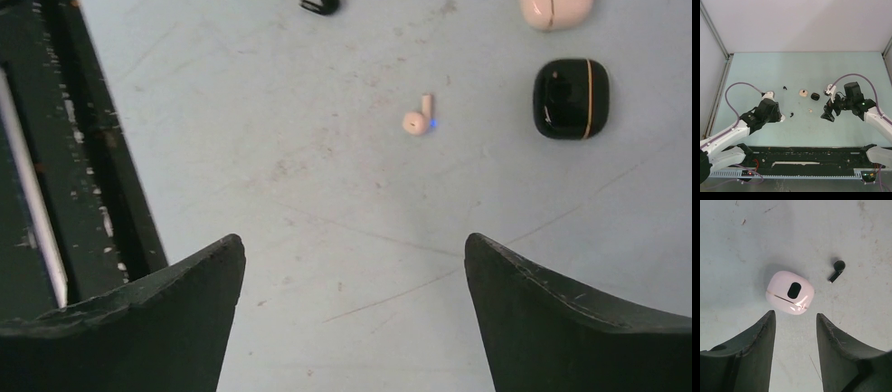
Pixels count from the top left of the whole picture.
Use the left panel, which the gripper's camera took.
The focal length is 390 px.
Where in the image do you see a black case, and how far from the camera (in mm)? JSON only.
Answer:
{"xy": [570, 98], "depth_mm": 241}

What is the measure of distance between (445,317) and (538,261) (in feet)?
0.235

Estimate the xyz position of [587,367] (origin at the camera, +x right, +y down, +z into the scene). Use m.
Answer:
(0.044, 0.031, 0.068)

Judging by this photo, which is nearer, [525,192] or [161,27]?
[525,192]

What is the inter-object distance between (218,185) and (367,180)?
0.112 m

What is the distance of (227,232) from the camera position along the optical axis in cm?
28.8

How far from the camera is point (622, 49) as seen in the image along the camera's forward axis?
0.259 m

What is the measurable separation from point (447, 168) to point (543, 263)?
89 millimetres

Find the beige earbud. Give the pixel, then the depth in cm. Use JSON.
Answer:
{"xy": [418, 120], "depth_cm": 26.1}

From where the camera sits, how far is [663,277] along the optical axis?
0.242m

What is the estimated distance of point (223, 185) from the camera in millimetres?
292

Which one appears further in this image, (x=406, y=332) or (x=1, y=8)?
(x=1, y=8)

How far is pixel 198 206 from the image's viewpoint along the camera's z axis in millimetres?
293

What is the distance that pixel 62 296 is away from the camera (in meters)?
0.298

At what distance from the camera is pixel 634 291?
24.4cm

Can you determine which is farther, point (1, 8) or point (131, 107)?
point (1, 8)

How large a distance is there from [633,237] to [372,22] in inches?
9.11

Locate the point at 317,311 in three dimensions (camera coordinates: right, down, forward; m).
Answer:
(-0.020, 0.080, 0.273)

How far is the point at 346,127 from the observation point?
0.282m
